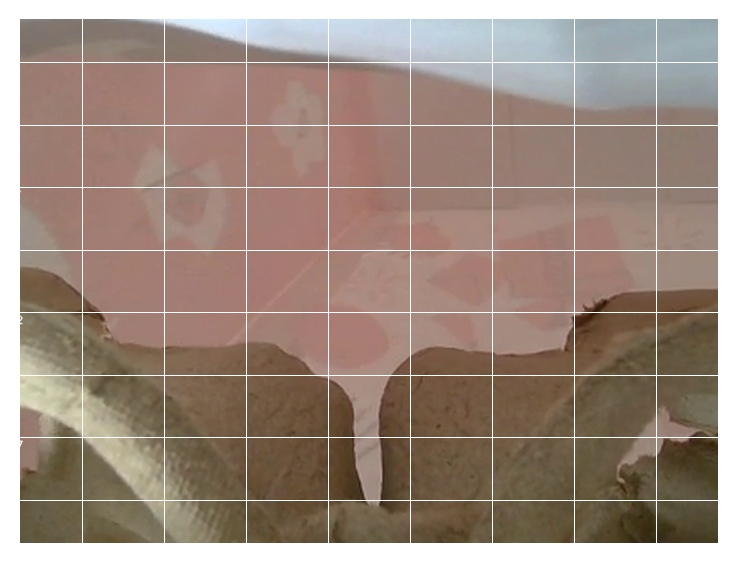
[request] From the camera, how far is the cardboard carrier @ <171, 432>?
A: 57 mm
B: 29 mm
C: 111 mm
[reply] A
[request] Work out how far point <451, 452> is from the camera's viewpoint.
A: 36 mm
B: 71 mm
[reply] B
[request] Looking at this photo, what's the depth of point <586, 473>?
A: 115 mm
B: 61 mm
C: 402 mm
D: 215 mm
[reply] B
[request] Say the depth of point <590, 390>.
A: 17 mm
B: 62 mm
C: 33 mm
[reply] B
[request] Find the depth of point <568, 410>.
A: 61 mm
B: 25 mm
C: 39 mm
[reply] A
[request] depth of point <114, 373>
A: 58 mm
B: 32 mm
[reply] A
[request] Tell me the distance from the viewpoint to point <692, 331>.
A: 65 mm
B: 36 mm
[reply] A
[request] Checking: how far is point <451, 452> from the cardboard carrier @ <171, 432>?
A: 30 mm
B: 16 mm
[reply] A
